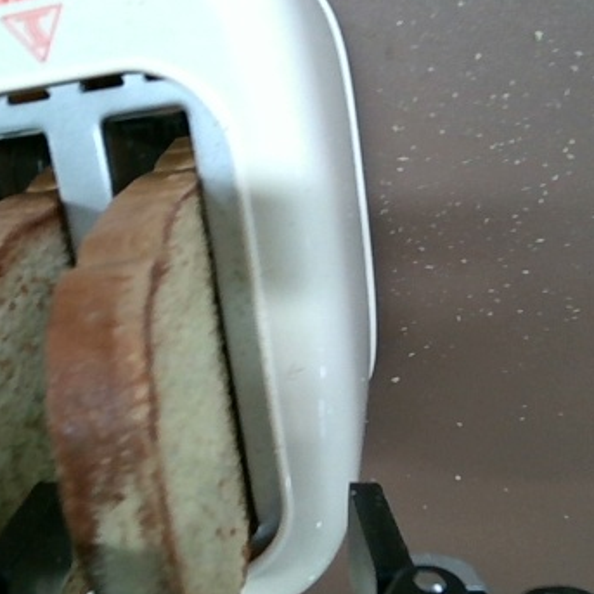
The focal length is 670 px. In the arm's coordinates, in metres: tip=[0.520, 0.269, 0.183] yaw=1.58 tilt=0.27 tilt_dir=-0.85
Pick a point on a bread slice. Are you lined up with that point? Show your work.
Bread slice: pixel (137, 380)
Spot straight below the gripper: (207, 510)
Gap right in the picture ≈ -0.001 m
Gap up in the picture ≈ 0.052 m
Picture right, in the arm's axes = (cos(yaw), sin(yaw)) = (cos(1.58), sin(1.58)) = (-0.009, 1.000)
Picture up, in the arm's axes = (-sin(yaw), cos(yaw)) = (-1.000, -0.009)
Move = gap right * picture right + gap up * picture up = -0.001 * (-0.009, 1.000) + 0.052 * (-1.000, -0.009) = (-0.052, -0.001) m
New position = tip + move = (0.520, 0.269) + (-0.052, -0.001) = (0.468, 0.268) m
Length of the move = sqrt((-0.052)^2 + (-0.001)^2) = 0.052 m
Lined up (within 0.02 m)? 0.052 >= 0.02, so no
